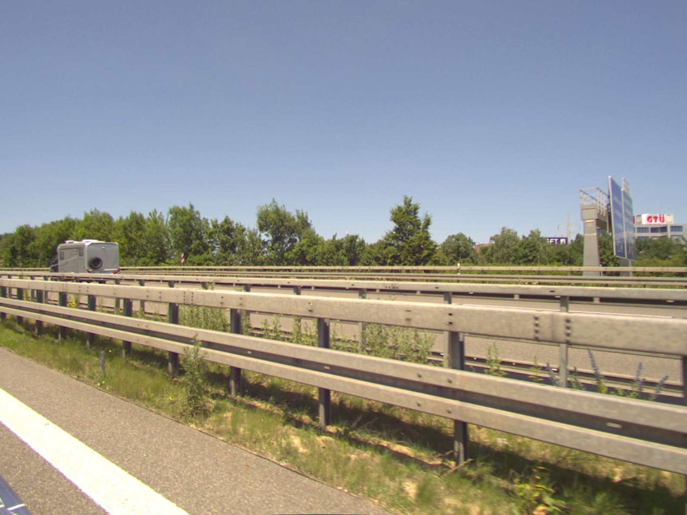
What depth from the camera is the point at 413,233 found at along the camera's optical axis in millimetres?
28204

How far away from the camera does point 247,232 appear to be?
37.5 meters

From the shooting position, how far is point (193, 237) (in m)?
42.4

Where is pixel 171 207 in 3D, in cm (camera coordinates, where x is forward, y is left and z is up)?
(4348, 1782, 502)

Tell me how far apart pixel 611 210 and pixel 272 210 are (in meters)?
23.2

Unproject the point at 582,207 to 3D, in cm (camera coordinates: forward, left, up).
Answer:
(2507, -1355, 276)

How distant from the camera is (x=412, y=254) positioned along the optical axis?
1092 inches

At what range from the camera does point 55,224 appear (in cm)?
6364

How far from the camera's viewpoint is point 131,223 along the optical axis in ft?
153

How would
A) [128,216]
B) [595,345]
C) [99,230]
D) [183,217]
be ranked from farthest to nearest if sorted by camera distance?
[99,230] → [128,216] → [183,217] → [595,345]

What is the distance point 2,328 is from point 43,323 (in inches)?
32.6

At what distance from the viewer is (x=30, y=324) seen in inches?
398

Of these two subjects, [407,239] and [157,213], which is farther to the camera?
[157,213]

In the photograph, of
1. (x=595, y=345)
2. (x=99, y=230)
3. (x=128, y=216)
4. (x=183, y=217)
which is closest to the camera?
(x=595, y=345)

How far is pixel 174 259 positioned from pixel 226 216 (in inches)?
292

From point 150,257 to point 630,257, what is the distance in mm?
45128

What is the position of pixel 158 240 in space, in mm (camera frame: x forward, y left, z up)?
(44992, 19851, 1730)

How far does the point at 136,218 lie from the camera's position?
46844mm

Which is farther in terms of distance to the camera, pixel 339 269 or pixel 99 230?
pixel 99 230

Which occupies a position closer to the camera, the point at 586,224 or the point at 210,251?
the point at 586,224

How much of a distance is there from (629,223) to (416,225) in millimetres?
16347

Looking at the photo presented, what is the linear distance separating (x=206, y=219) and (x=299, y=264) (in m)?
15.5

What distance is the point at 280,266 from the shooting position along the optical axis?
3491 cm
